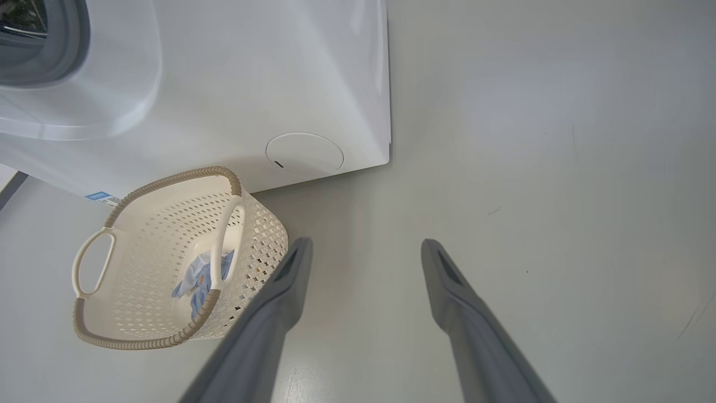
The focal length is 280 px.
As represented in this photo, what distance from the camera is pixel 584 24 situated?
0.368 meters

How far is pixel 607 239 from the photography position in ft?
0.872

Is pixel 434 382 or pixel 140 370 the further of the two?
pixel 140 370

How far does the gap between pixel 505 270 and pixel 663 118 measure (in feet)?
0.803

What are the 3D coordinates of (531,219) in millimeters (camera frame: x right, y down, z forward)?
(192, 25, 302)

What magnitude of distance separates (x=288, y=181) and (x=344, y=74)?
0.223 metres

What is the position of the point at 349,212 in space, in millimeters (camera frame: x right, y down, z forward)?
(-12, 22, 400)

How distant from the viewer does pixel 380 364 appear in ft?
1.000

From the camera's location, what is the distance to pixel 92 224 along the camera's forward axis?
65.6 centimetres

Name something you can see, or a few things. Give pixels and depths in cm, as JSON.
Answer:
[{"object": "blue label", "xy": [100, 196], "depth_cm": 47.5}]

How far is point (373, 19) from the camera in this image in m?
0.410

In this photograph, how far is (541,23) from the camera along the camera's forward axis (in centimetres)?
39.7

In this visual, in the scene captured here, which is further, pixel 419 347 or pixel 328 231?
pixel 328 231

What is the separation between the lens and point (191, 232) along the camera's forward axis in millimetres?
490

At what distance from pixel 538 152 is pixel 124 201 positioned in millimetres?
585

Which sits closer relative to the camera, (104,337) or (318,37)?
(318,37)

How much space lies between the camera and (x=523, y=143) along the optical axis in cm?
33.9

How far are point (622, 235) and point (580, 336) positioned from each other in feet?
0.353
